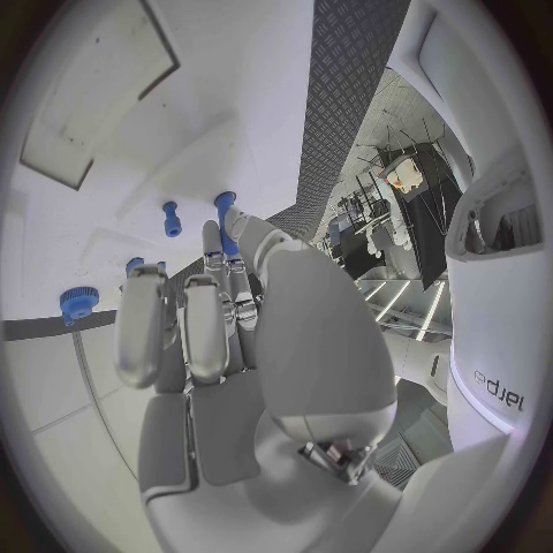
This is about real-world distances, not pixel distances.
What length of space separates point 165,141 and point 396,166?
180.2 centimetres

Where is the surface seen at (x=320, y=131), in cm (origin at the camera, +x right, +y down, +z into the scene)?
(4.6, -10.9, 11.8)

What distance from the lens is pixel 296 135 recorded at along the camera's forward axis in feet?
0.351

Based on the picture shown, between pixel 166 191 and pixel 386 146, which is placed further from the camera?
pixel 386 146

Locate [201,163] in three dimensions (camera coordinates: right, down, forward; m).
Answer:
(-0.048, -0.062, 0.089)

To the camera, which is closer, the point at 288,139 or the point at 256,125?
the point at 256,125

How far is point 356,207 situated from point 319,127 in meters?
2.156

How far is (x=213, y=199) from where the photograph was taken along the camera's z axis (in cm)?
13.0

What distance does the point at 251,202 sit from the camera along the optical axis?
0.544 ft

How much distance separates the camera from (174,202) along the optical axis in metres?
0.104

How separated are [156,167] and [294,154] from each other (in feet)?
0.377

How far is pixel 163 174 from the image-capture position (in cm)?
7.8

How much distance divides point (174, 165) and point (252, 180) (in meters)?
0.074

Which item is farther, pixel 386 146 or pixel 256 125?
pixel 386 146

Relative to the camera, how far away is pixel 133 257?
0.417 ft

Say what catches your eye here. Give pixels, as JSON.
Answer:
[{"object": "board", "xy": [93, 172]}, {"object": "gear", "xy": [78, 304]}, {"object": "blue peg", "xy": [225, 220]}]

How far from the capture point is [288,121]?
3.60 inches

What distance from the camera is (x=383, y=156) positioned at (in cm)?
119.0
